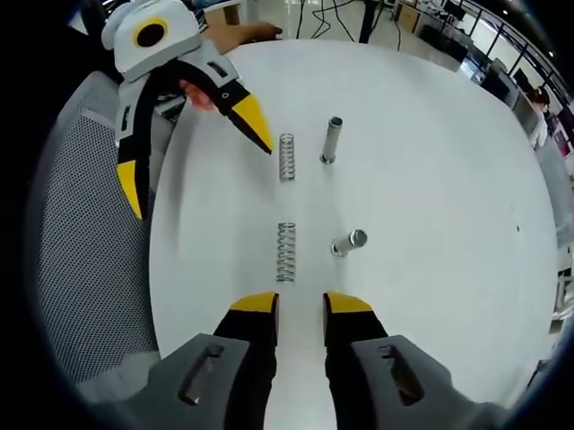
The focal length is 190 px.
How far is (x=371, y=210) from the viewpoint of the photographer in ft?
0.580

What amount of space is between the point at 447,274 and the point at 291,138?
236 mm

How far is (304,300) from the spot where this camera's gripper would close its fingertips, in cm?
3.1

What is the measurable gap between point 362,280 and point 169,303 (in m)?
0.194

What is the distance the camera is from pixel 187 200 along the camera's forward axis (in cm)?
18.6

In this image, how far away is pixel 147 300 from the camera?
0.569 feet

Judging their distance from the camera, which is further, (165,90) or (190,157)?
(190,157)

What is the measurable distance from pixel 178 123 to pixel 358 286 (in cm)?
31.9

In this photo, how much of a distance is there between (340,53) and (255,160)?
1.061 ft

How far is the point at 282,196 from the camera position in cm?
18.3

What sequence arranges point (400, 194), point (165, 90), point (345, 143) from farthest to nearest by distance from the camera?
point (345, 143) > point (400, 194) > point (165, 90)

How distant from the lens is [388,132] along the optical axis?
210mm

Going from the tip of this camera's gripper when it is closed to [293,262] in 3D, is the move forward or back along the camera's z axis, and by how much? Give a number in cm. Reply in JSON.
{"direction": "forward", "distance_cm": 3.8}

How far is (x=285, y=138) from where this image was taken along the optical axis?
0.205 m

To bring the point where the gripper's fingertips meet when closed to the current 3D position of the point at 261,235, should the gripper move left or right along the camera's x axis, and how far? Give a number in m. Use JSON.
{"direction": "left", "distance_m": 0.034}

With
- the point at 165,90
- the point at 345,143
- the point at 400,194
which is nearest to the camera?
the point at 165,90

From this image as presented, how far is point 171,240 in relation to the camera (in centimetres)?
17.2

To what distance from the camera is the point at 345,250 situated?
13.6cm

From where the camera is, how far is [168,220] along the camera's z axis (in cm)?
18.0

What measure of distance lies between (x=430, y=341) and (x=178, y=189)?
0.332 meters

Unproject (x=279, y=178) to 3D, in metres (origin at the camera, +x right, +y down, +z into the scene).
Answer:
(-0.015, -0.034, 0.190)

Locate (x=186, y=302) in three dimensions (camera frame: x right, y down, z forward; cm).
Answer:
(-10.6, 8.9, 15.1)

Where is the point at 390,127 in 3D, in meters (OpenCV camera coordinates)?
(0.129, -0.114, 0.213)

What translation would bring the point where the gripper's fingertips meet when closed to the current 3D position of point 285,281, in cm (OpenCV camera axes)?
(-1.1, -0.1, 3.2)

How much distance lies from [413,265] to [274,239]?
0.141 meters

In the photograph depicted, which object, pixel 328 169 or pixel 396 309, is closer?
pixel 396 309
